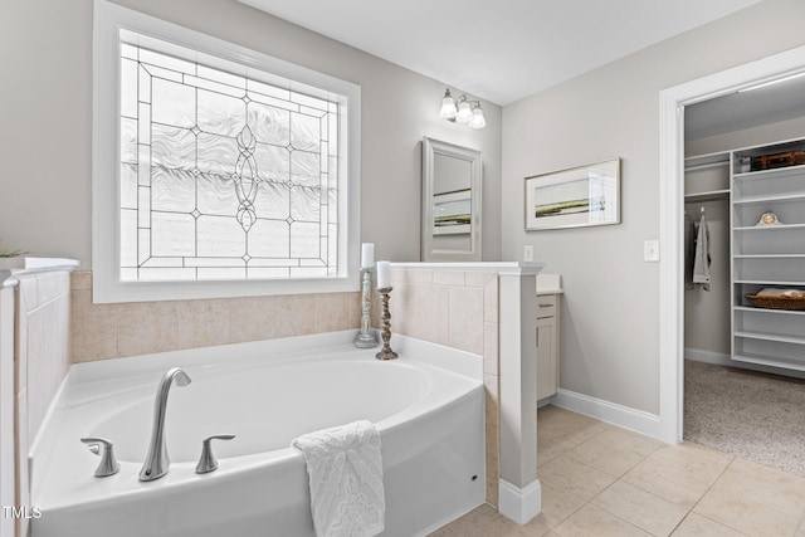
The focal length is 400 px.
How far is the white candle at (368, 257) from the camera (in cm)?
234.8
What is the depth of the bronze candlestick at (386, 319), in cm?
215.0
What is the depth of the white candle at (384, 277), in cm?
216.8
